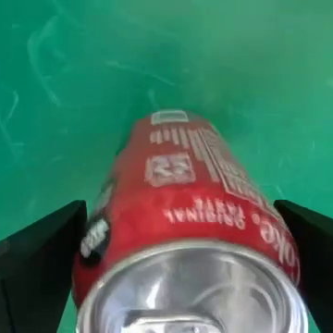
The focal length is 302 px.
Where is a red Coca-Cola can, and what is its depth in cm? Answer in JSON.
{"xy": [187, 231], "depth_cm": 6.8}
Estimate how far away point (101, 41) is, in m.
0.164
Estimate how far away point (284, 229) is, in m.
0.078
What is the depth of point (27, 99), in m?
0.177
